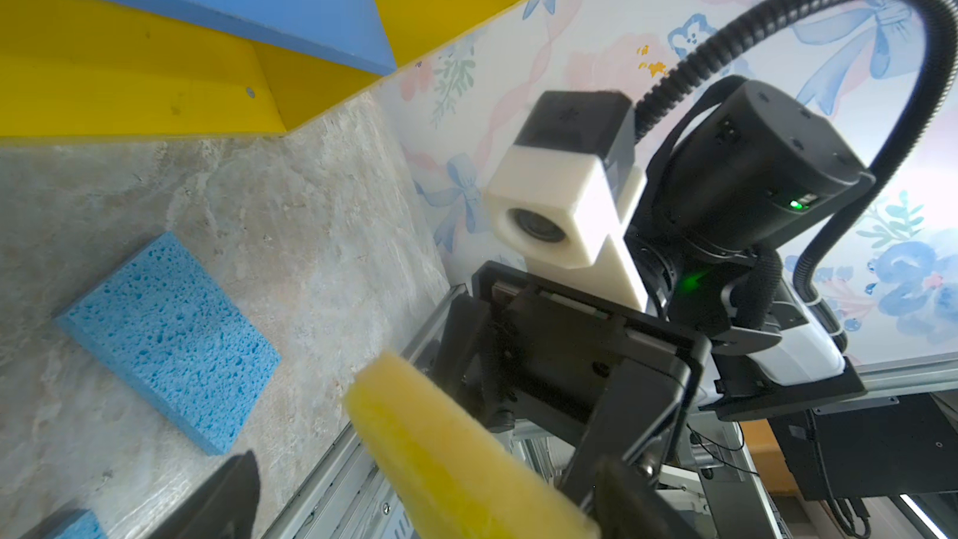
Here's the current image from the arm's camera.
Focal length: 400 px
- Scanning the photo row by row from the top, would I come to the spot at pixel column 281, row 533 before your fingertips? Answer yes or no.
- No.
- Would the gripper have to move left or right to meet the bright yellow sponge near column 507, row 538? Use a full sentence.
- With the gripper as reference, the bright yellow sponge near column 507, row 538 sits to the right.
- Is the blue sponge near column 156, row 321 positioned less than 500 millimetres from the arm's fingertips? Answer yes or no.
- yes
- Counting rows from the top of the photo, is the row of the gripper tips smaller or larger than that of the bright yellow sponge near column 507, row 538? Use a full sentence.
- The row number is smaller for the gripper tips.
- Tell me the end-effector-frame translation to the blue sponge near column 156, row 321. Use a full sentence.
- The hand-frame displacement from the fingertips to the blue sponge near column 156, row 321 is 159 millimetres to the left, 56 millimetres down and 136 millimetres forward.
